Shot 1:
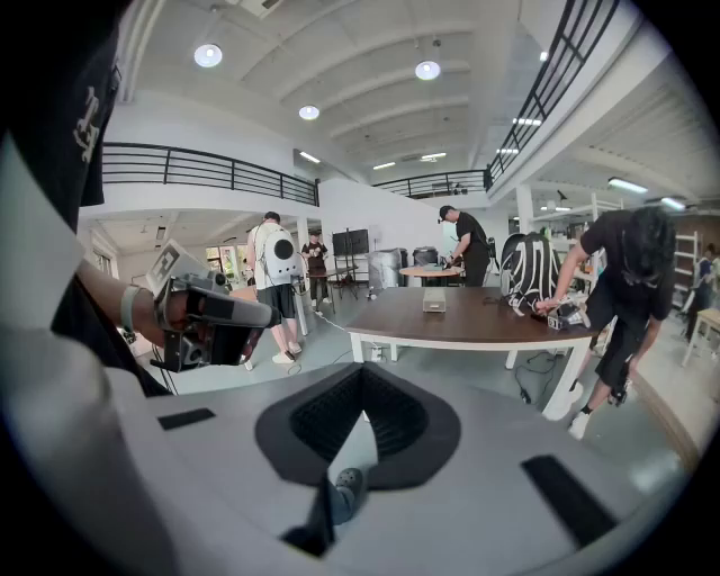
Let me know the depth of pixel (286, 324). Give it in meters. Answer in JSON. {"estimate_m": 1.81}
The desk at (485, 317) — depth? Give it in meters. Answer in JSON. {"estimate_m": 0.71}
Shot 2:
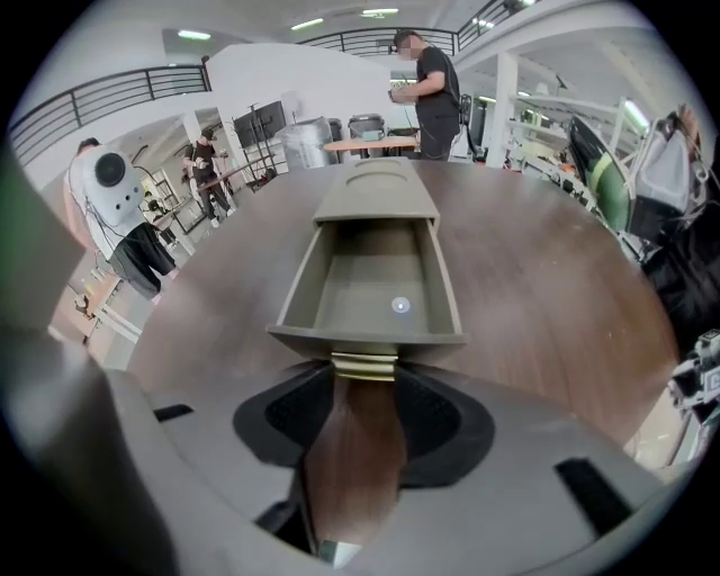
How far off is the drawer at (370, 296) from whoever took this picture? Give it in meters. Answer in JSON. {"estimate_m": 0.14}
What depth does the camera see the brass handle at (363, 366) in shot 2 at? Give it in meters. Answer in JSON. {"estimate_m": 0.10}
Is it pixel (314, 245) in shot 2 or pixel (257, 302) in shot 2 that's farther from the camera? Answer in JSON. {"estimate": "pixel (257, 302) in shot 2"}
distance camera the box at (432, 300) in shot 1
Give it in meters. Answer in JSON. {"estimate_m": 0.86}
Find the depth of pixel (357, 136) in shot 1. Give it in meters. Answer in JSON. {"estimate_m": 5.63}
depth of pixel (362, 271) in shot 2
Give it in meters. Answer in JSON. {"estimate_m": 0.15}
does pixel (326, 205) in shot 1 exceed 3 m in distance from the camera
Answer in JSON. {"estimate": true}
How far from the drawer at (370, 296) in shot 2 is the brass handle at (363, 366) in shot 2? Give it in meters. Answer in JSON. {"estimate_m": 0.06}
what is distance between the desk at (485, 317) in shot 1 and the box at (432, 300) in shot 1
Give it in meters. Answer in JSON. {"estimate_m": 0.28}
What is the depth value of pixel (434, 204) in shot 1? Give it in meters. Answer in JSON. {"estimate_m": 5.35}
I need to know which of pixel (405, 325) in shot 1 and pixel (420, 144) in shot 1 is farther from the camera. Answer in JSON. {"estimate": "pixel (420, 144) in shot 1"}
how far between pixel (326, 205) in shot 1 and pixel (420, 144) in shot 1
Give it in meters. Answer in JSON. {"estimate_m": 5.12}
